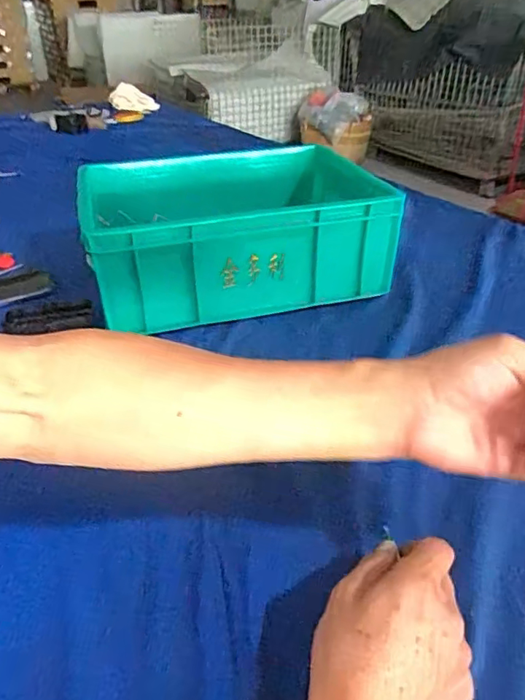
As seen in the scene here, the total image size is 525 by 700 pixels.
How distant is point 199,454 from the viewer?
0.335m

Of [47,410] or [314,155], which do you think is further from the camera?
[314,155]

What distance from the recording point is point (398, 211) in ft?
2.196

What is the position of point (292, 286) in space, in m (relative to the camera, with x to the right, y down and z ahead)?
(0.039, -0.085, 0.704)

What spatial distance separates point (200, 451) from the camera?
33.4 centimetres

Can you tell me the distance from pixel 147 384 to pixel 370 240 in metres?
0.460

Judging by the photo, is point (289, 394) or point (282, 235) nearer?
point (289, 394)

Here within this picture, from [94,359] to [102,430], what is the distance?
44 mm

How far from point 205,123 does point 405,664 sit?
6.034 ft

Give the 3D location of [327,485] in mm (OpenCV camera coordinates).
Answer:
(55, 115, 448)

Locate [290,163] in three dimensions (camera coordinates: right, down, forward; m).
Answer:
(0.047, -0.311, 0.881)

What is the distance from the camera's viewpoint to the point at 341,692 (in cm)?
28.0

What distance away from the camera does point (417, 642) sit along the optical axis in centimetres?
29.0

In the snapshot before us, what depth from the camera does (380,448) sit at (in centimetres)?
32.9

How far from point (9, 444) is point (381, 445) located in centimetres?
22.6

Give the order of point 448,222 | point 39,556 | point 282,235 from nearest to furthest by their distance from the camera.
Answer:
1. point 39,556
2. point 282,235
3. point 448,222

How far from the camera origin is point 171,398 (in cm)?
32.7

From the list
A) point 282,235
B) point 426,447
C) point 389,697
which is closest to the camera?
point 389,697

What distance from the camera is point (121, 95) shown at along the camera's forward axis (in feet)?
6.362

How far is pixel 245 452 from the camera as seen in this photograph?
33.7cm

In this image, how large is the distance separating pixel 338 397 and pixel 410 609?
12.5cm

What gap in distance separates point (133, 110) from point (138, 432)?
190.0 cm

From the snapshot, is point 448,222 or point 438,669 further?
point 448,222
